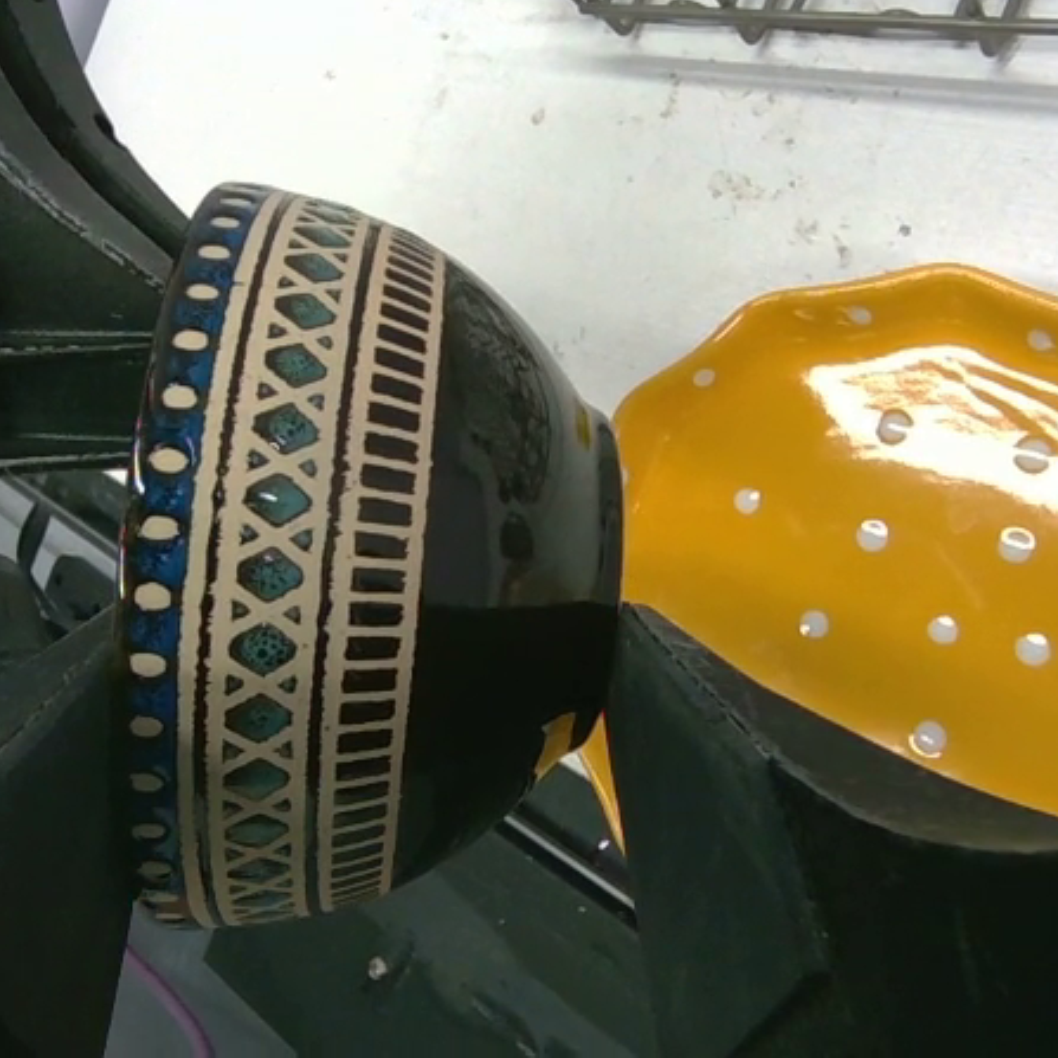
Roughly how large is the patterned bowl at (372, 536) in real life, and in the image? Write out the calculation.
Physical size ≈ 8.6 cm
Edge pixels: (370, 218), (370, 895)
Size in the image = 895 − 218 = 677 px
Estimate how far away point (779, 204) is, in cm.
37.5
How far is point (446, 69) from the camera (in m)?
0.482
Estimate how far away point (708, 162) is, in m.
0.395
